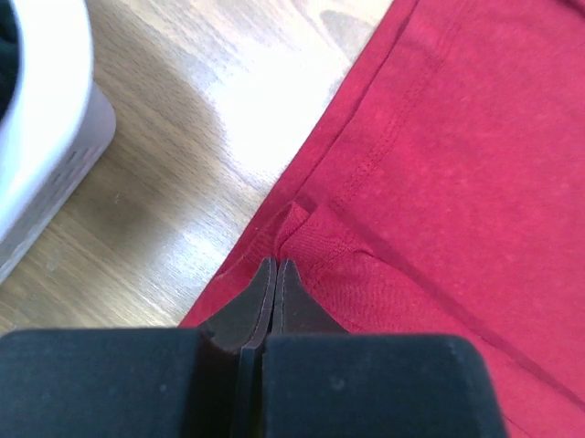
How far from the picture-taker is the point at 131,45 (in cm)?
17.5

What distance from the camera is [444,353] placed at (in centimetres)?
3.2

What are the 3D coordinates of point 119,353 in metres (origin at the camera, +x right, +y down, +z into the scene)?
(-0.016, 0.012, 0.032)

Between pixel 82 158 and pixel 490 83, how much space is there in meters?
0.197

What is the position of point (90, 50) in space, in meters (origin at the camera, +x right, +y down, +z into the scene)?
(-0.046, -0.039, 0.079)

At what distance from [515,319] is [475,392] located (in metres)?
0.209

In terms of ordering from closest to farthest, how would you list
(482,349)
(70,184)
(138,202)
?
(70,184), (138,202), (482,349)

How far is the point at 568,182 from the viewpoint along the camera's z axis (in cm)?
18.8

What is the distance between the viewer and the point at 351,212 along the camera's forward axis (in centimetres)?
19.1

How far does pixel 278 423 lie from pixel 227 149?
0.166 meters

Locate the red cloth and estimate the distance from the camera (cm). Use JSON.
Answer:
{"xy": [301, 228], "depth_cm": 18.7}

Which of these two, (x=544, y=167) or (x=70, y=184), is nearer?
(x=70, y=184)

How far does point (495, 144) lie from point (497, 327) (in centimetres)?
10.3

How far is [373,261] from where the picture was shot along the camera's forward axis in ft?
0.639

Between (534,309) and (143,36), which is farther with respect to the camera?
(534,309)

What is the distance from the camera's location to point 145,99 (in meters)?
0.179

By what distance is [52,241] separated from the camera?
18.7cm

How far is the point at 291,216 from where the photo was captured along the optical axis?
18.3 cm
